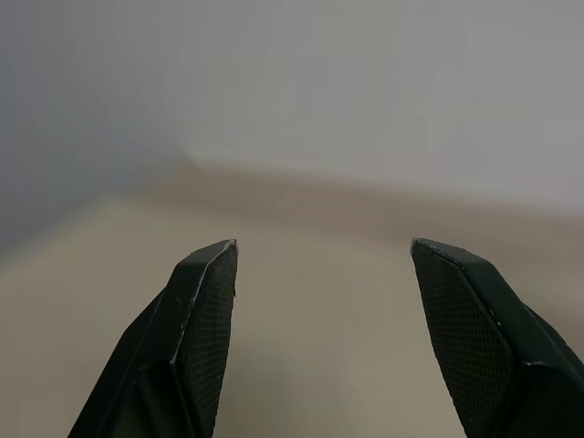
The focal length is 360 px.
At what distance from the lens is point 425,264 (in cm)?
9.6

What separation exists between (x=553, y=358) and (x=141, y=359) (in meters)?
0.067

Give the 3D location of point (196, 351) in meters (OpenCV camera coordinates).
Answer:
(-0.017, 0.024, 0.066)

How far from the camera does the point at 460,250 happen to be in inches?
3.40

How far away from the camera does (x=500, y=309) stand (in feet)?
0.210

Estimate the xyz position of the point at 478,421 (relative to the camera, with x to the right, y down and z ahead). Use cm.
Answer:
(3.6, 3.8, 6.8)

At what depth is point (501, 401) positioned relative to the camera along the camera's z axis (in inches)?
2.39

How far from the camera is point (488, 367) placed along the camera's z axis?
0.064 metres

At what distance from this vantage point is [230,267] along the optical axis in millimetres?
96

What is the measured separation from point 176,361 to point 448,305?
0.058m

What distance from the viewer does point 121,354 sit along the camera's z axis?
0.201 feet

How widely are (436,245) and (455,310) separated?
2.0 centimetres

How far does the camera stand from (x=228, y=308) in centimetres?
9.3

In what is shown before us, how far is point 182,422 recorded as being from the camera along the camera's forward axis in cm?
6.3

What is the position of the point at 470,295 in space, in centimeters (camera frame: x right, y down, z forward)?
(3.5, 1.5, 6.9)

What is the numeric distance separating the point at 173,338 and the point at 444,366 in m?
0.062
